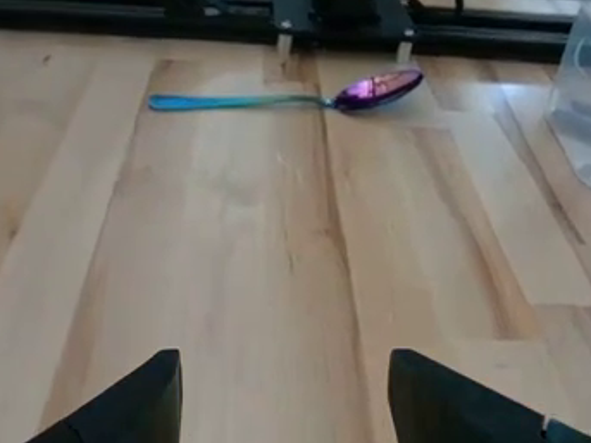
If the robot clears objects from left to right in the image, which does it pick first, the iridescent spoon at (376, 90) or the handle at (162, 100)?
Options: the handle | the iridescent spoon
the handle
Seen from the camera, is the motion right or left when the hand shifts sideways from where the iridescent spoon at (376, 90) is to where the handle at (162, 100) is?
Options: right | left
left
